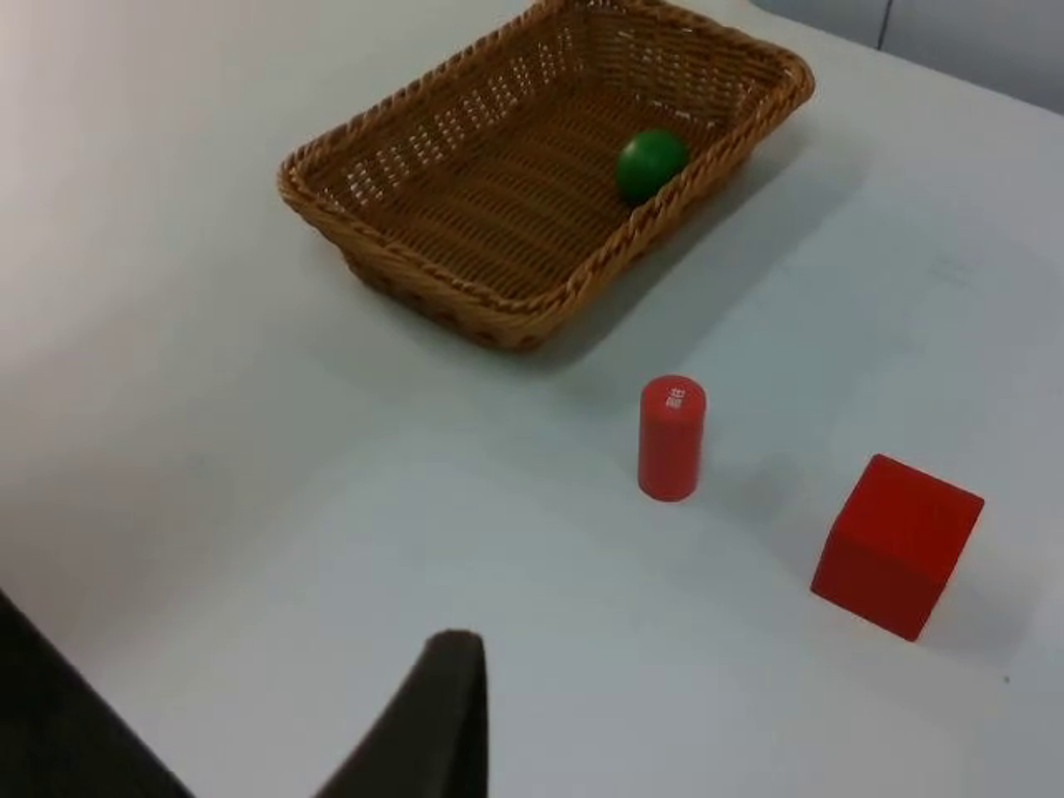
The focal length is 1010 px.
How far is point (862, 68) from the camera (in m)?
0.73
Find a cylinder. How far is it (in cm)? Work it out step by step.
Location: (674, 436)
Endpoints: (639, 436), (702, 440)
Size in pixels = √((702 - 639)² + (440 - 436)²) = 63 px
Real size ≈ 2.8 cm
Depth = focal length × real size / size in pixels = 1010 × 2.8 / 63 = 44.9 cm
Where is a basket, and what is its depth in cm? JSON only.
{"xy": [433, 291], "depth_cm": 49.6}
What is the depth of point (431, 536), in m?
0.47
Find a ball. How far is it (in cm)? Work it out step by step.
Location: (652, 163)
Endpoints: (618, 190), (675, 136)
Size in pixels = √((675 - 618)² + (190 - 136)²) = 79 px
Real size ≈ 4.4 cm
Depth = focal length × real size / size in pixels = 1010 × 4.4 / 79 = 56.3 cm
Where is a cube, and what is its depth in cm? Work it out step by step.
Location: (896, 546)
Endpoints: (859, 615), (929, 475)
Size in pixels = √((929 - 859)² + (615 - 475)²) = 157 px
Real size ≈ 6.6 cm
Depth = focal length × real size / size in pixels = 1010 × 6.6 / 157 = 42.5 cm
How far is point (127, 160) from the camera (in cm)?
68.2
